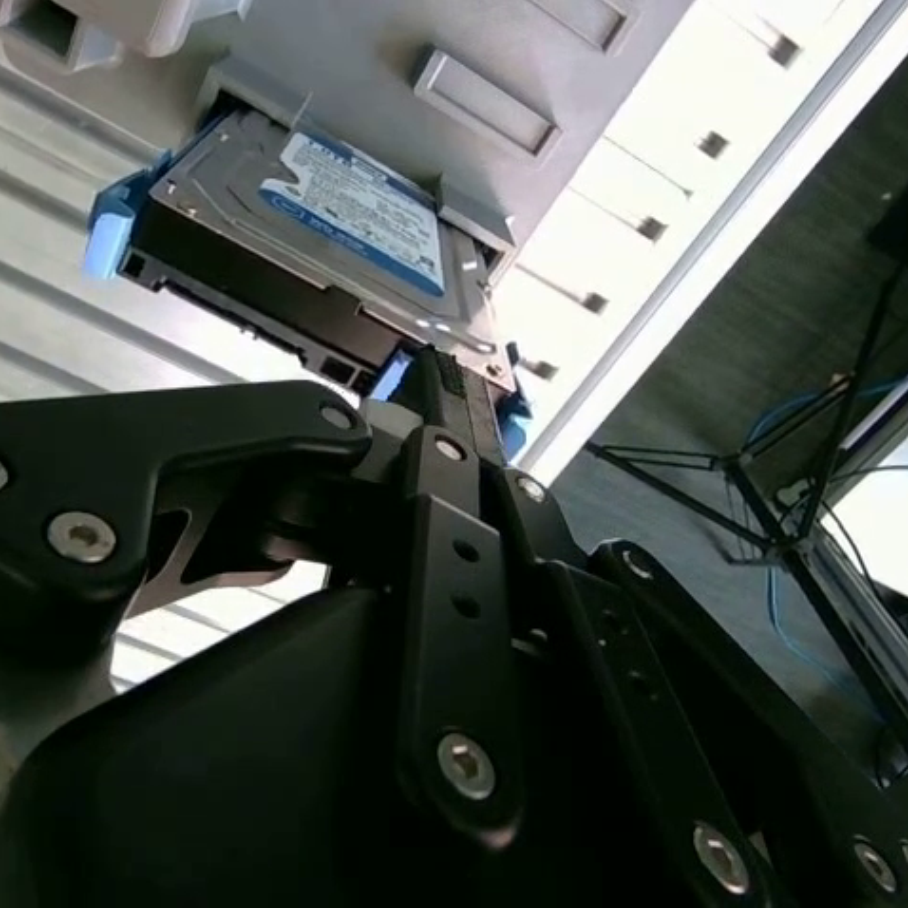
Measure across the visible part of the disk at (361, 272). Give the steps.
True size ≈ 9.7 cm
Edges: (166, 173), (501, 344)
Size in pixels = √((501 − 166)² + (344 − 173)²) = 376 px
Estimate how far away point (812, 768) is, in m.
0.084
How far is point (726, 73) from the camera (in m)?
0.292
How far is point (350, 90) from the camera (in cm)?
29.0
